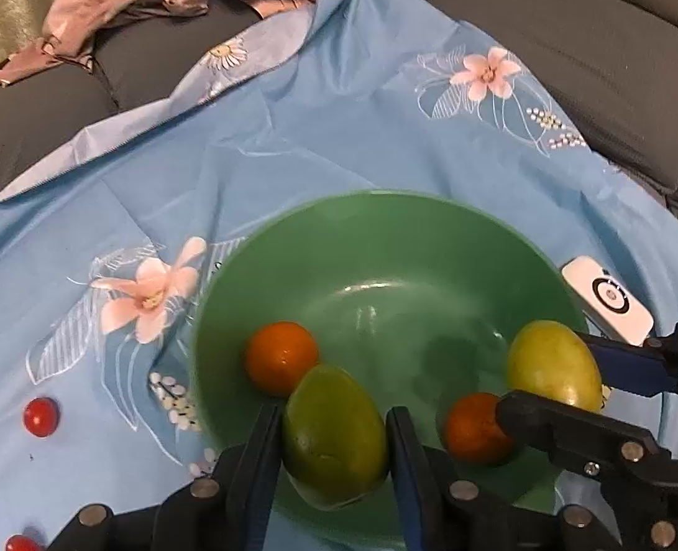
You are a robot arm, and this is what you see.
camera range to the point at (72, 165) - 402mm
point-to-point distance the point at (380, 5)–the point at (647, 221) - 540mm
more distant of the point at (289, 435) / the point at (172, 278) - The point at (172, 278)
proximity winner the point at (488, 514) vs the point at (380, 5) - The point at (488, 514)
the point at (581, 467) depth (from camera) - 81mm
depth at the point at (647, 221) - 379mm
